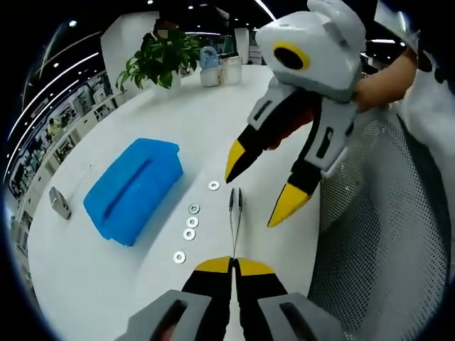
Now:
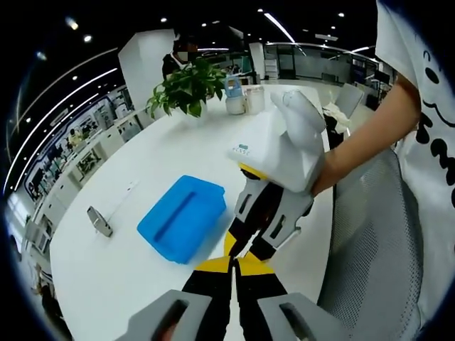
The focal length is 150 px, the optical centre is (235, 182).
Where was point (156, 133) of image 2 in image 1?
[127, 110]
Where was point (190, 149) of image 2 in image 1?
[156, 119]
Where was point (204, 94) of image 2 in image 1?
[177, 66]
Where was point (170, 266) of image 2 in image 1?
[117, 249]
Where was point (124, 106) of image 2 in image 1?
[102, 91]
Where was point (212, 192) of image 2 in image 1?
[166, 152]
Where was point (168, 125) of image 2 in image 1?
[140, 101]
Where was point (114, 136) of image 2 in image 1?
[91, 121]
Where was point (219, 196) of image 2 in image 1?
[174, 155]
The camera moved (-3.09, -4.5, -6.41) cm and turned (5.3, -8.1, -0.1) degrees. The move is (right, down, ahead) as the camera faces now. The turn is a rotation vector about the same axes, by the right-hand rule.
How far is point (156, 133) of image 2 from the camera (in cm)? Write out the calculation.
Same point in image 1: (127, 110)
Lens distortion: too large to triangulate
Depth: about 74.3 cm
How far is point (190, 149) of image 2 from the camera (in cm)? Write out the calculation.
Same point in image 1: (156, 119)
Lens distortion: too large to triangulate
Depth: about 51.9 cm
